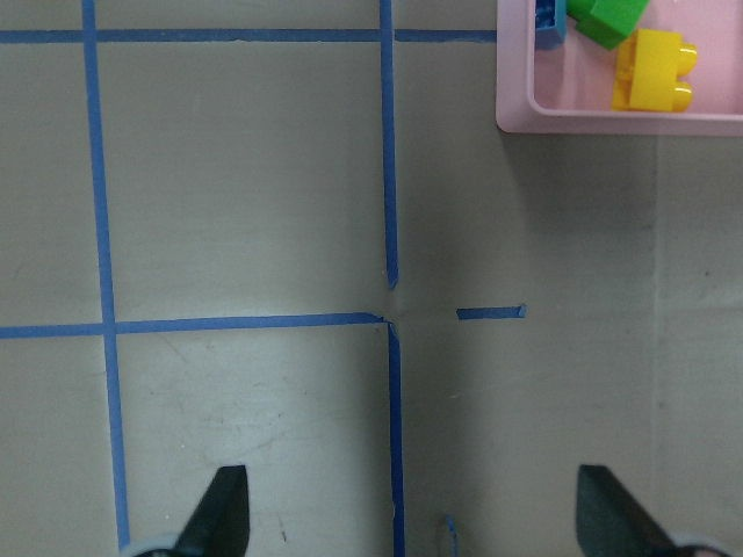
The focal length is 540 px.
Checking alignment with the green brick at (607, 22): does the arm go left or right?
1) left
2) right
2
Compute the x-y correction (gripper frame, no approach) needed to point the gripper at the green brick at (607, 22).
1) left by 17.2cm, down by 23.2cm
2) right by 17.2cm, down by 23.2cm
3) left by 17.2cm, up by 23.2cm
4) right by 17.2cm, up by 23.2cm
4
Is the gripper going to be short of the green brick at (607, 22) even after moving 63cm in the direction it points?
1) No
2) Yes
1
